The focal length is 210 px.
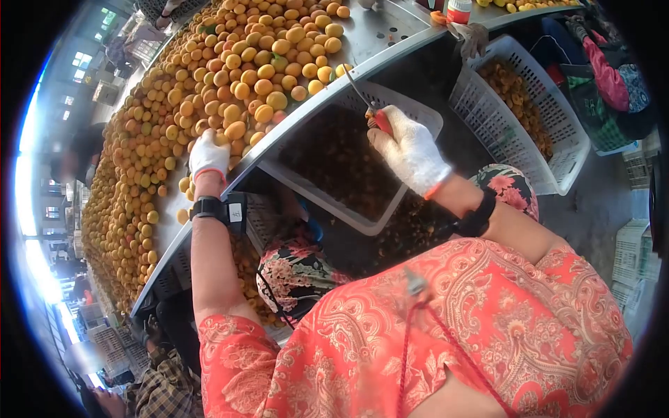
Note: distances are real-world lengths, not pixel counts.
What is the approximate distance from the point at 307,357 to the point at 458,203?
0.252 meters

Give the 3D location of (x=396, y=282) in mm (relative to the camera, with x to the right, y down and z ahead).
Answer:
(69, 97, 253)

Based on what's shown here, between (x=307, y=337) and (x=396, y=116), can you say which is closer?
(x=307, y=337)

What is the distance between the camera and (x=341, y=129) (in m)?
0.713

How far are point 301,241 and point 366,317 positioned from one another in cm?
31.6

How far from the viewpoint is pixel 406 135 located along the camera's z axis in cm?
24.6

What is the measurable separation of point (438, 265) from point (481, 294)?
0.224 feet

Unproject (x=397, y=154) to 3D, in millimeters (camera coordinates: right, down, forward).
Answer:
(69, -63, 254)

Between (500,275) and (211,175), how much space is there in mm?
420

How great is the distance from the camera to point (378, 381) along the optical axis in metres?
0.137

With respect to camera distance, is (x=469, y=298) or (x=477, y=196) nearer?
(x=469, y=298)

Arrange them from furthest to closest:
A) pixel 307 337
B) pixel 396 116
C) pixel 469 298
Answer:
pixel 396 116, pixel 307 337, pixel 469 298

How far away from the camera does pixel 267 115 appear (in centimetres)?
38.9

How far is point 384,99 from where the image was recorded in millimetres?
542

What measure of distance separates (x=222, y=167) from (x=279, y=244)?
0.215 m

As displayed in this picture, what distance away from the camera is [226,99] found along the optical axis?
0.417m

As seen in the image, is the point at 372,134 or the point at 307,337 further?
the point at 372,134

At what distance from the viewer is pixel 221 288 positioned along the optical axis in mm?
246

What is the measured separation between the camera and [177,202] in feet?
1.648

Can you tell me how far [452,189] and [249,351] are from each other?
0.298 m

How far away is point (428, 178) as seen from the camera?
0.796 feet

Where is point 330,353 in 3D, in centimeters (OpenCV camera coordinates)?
(-1.2, 15.2, 18.2)

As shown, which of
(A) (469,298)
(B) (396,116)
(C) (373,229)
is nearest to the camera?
(A) (469,298)
